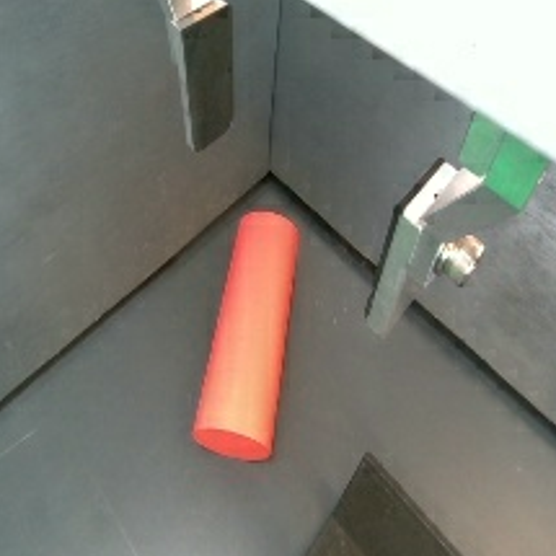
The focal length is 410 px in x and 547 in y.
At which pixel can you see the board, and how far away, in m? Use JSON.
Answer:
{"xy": [500, 164], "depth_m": 0.093}

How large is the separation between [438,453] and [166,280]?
0.24 metres

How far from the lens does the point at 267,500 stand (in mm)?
269

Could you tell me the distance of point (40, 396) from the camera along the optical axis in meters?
0.30

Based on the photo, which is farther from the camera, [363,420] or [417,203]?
[363,420]

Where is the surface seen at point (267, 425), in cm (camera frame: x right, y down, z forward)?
(-0.7, 7.3, 26.6)

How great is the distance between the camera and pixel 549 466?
28.8cm

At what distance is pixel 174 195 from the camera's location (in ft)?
1.17

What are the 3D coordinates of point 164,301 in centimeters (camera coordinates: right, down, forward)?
(-9.7, 1.5, 34.3)

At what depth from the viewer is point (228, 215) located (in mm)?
393

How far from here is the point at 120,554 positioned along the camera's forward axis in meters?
0.25

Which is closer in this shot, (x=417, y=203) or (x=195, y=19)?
(x=417, y=203)

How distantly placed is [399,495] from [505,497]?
3.67 inches

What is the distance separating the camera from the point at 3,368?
286 millimetres

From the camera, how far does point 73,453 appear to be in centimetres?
27.7

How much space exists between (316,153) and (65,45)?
0.22 m

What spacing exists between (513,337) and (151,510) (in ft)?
0.91

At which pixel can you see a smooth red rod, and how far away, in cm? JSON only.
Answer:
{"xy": [249, 332], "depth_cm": 28.9}

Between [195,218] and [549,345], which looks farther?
[195,218]
